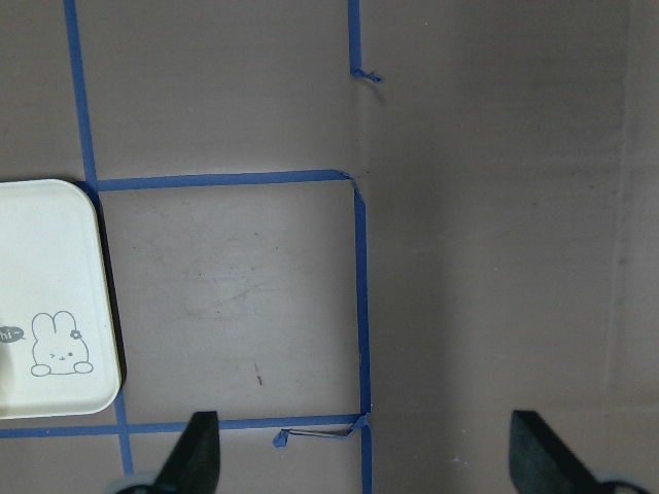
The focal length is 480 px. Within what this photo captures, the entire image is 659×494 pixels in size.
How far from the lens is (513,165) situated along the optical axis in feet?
1.41

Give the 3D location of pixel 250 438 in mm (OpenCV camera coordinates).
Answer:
(-83, 191, 473)

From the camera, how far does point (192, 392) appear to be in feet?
1.52

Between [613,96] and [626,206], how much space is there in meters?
0.10

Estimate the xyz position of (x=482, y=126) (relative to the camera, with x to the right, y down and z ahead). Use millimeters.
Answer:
(132, -107, 422)

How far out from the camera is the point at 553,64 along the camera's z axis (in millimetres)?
414

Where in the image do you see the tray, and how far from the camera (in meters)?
[63, 258], 0.436 meters

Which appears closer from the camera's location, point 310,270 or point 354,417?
point 310,270

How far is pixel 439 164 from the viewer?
0.43m

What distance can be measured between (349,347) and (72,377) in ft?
0.88

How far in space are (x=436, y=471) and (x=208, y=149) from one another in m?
0.39

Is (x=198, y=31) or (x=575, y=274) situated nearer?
(x=198, y=31)

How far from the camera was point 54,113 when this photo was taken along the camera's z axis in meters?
0.41

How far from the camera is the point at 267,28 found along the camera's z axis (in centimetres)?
40.3

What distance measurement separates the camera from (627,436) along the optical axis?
48.1 cm

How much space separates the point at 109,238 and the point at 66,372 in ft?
0.46

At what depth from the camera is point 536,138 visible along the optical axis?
1.394ft
